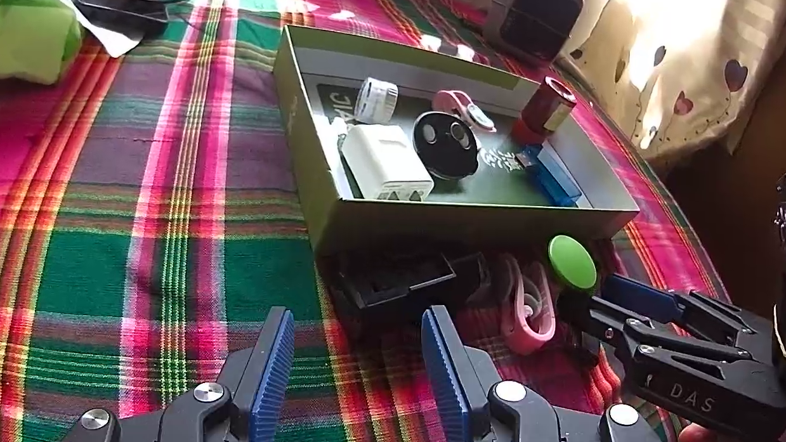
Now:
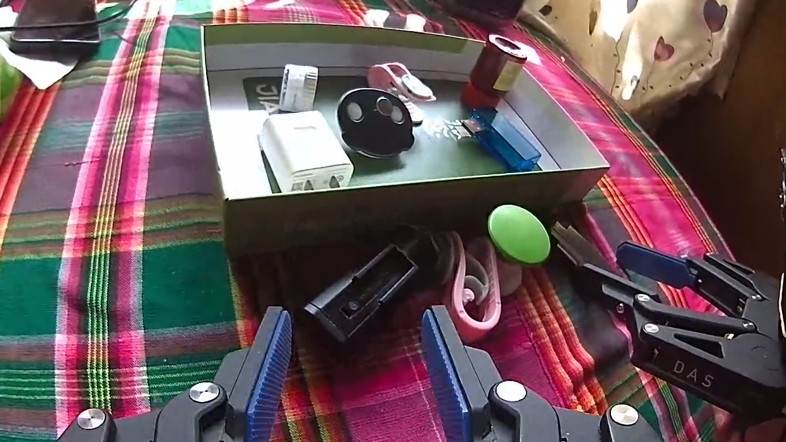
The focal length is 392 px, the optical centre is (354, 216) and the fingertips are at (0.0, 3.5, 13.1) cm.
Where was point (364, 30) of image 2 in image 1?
[430, 55]
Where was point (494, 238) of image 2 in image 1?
[553, 263]
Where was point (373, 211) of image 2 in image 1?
[445, 227]
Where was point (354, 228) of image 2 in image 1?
[432, 241]
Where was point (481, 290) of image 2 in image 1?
[536, 306]
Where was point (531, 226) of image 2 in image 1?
[582, 256]
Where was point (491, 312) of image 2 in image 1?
[547, 327]
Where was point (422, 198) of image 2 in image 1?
[485, 220]
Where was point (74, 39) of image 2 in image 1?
[140, 13]
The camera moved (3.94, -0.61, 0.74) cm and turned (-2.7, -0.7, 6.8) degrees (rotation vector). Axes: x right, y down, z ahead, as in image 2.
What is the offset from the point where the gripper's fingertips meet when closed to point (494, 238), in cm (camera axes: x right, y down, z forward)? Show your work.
In image 1: (553, 263)
Lens distortion: too large to triangulate
Depth by eye ≈ 16.1 cm
Right of the camera ≈ 6.0 cm
Down from the camera ≈ 1.0 cm
Offset = (right, down, depth) - fingertips = (6.0, 1.0, 16.1) - (0.0, 3.5, 13.1) = (6.0, -2.5, 3.0) cm
Between the fingers? no
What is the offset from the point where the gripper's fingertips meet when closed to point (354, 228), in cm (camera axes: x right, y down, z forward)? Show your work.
In image 1: (432, 241)
Lens distortion: small
With the camera's turn undone = (432, 241) rotated by (2.7, 0.7, -6.8) degrees = (438, 213)
Shift in x = 438 - 354 = 84 px
Pixels from centre = 438 - 354 = 84 px
Depth = (focal length * move right - pixels from centre * move ahead) / shift = (392 * 3.94 - 84 * 0.74) / 84 = (1544.48 - 62.16) / 84 = 1482.32 / 84 = 17.6 cm
Right of the camera = (x - centre x) * depth / focal length = (354 - 354) * 17.6 / 392 = 0.0 cm
Down from the camera = (y - centre y) * depth / focal length = (228 - 216) * 17.6 / 392 = 0.5 cm
Offset = (right, down, depth) - fingertips = (0.0, 0.5, 17.6) - (0.0, 3.5, 13.1) = (0.0, -3.0, 4.5) cm
Between the fingers? no
